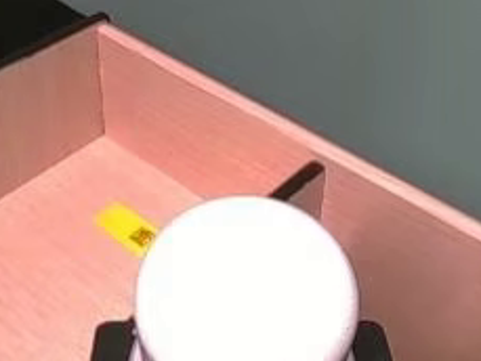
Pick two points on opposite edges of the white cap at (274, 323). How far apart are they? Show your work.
Actual size ≈ 3.2 cm
Opposite edges: (137, 323), (356, 323)
Size in pixels = 356 - 137 = 219 px
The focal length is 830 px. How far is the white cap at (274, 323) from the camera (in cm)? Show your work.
Depth = focal length × actual size / size in pixels = 830 × 3.2 / 219 = 12.1 cm
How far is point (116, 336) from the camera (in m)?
0.153
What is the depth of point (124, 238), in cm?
30.1
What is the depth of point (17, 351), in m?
0.261
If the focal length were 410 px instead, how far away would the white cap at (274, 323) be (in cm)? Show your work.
Depth = focal length × actual size / size in pixels = 410 × 3.2 / 219 = 6.0 cm
